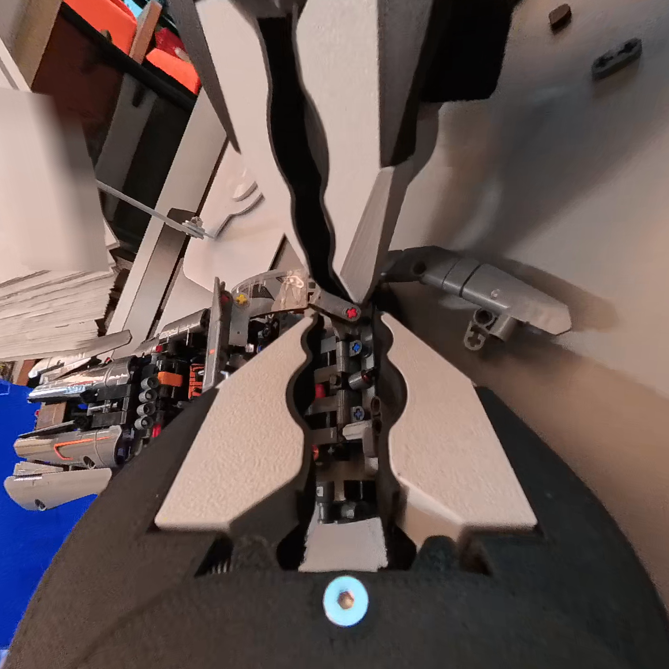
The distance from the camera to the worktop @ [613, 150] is 13cm.
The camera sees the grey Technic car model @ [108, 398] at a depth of 22cm.
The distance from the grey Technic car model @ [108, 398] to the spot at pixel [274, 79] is 20cm.
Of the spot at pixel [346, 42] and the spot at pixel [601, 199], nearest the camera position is the spot at pixel [346, 42].
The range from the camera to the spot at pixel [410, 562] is 14cm.
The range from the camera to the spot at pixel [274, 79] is 11cm.
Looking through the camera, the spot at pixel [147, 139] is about 113cm away.
